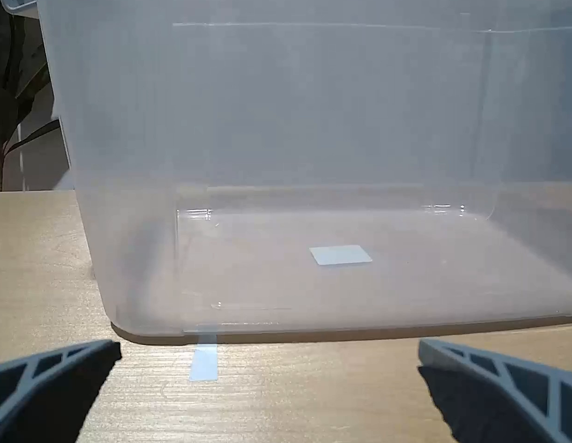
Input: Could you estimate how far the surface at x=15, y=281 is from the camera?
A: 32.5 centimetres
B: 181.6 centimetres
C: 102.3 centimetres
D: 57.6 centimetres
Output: A
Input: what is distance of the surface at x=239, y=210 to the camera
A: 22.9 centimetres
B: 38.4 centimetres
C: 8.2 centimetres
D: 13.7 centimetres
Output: A
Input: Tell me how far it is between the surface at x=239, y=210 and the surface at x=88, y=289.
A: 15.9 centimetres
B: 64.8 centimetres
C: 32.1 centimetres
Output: A
